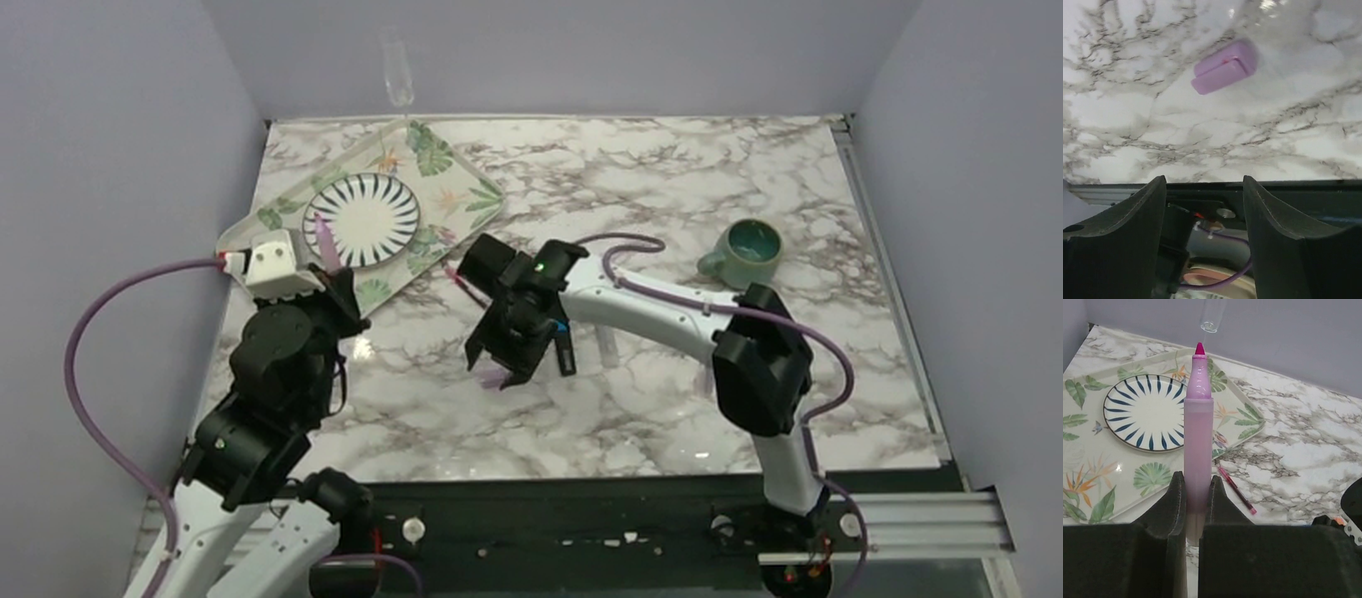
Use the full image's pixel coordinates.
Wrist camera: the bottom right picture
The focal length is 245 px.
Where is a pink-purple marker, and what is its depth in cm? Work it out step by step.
Location: (1198, 423)
Opposite edges: (1184, 444), (1212, 444)
Apparent span = 1212 - 1184 = 28 px
Physical span ≈ 1.4 cm
Distance = focal length * physical span / apparent span = 245 * 1.4 / 28 = 12.2 cm
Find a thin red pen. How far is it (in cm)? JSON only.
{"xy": [1235, 489], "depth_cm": 47.8}
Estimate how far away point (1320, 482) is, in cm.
54.9
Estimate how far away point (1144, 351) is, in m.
0.63
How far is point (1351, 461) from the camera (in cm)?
60.9
